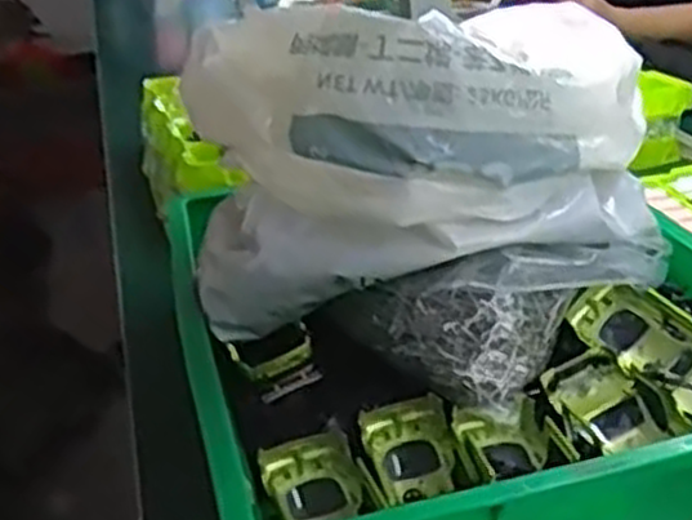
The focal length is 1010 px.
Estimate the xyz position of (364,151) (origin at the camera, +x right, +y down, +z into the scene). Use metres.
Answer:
(0.015, -0.061, 0.605)

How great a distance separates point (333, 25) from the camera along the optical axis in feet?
1.976

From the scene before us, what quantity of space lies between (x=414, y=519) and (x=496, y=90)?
255 mm

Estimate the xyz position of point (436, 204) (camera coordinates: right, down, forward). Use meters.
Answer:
(0.057, -0.032, 0.608)

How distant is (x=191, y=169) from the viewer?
1079 mm

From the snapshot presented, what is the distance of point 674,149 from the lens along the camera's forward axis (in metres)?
1.168

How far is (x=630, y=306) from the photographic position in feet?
2.220

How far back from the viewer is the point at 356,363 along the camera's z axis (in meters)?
0.689

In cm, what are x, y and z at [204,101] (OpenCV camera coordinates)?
(-8.1, -9.6, 68.1)

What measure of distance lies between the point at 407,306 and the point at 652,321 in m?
0.170

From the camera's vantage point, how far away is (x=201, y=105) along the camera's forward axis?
0.683 m

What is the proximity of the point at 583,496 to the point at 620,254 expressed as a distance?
0.780ft

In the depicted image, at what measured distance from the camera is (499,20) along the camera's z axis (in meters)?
0.817

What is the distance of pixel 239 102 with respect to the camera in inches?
26.55

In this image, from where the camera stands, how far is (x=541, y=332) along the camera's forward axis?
0.640 metres
